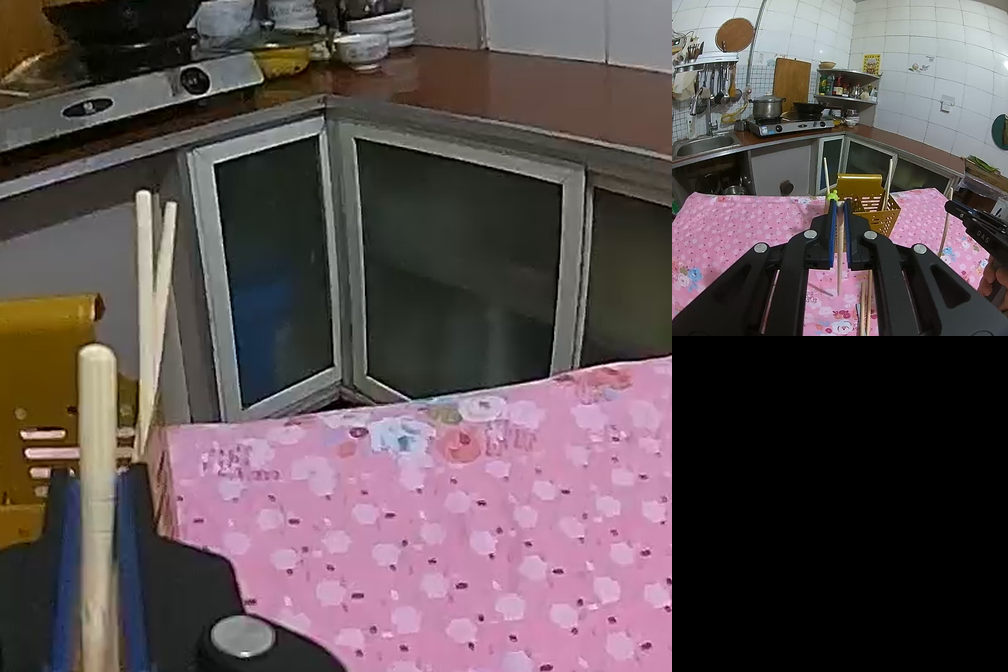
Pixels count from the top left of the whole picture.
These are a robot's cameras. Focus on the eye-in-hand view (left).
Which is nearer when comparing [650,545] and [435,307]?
[650,545]

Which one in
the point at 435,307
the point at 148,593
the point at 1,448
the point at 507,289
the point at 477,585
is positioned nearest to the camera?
the point at 148,593

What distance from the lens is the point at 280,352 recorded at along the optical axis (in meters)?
1.560

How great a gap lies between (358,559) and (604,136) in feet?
2.777

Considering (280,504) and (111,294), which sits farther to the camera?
(111,294)

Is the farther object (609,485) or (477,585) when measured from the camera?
(609,485)

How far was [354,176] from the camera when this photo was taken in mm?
1440

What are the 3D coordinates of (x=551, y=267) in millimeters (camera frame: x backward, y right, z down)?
(-1177, 342, -99)

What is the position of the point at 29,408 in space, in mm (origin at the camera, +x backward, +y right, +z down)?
(-302, -126, 32)

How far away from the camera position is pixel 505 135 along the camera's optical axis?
3.710ft

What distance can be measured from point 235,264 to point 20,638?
133.7cm

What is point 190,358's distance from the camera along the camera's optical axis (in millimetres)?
1461

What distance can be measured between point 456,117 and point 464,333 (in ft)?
1.340

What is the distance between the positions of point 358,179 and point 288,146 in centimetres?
15.2

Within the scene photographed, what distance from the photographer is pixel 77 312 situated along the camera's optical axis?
29.0 centimetres

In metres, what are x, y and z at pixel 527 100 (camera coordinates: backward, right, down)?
(-1.242, 0.343, -0.380)

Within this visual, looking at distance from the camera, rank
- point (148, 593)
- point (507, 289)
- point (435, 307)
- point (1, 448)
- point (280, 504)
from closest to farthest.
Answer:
point (148, 593)
point (1, 448)
point (280, 504)
point (507, 289)
point (435, 307)

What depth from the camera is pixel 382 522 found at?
0.417 metres

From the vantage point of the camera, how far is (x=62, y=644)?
79 millimetres

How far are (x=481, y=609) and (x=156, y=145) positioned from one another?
100.4 centimetres

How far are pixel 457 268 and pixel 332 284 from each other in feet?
1.023

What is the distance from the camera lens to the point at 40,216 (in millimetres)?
1159

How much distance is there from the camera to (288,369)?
5.233ft
